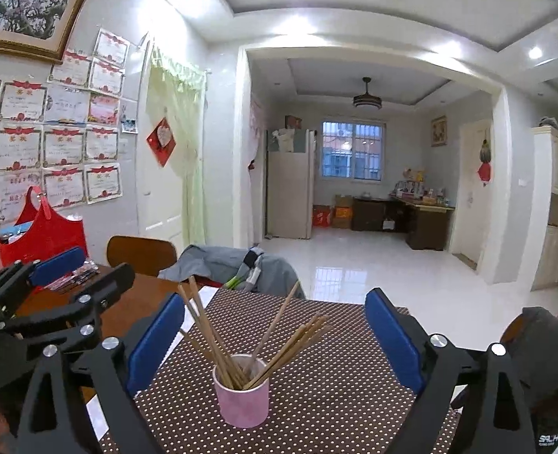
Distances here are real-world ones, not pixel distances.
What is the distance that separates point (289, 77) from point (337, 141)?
1.764 m

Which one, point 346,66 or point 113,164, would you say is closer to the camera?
point 113,164

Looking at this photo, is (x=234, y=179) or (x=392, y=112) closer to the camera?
(x=234, y=179)

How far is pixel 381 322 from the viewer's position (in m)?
0.094

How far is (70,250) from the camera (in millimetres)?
143

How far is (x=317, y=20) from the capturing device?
1.584 m

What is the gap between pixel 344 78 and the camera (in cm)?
316.6

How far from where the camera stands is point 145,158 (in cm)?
155.8

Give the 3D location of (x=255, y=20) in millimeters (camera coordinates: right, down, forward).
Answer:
(-209, -1893, 1615)

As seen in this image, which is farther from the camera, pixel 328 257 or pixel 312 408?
pixel 328 257

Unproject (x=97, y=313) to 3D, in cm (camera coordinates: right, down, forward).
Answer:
(-9.1, 4.4, 9.1)

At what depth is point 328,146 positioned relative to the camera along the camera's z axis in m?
4.544

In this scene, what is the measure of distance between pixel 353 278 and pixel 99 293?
2624 millimetres

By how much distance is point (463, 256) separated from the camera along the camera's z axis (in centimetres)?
293.6

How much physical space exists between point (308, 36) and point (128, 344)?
2.662 meters

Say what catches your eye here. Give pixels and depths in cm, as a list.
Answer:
- brown dotted mat (332,415): 31.1 cm
- pink cup (242,401): 26.4 cm

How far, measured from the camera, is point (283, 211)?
384.5cm

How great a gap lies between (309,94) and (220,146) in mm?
2745
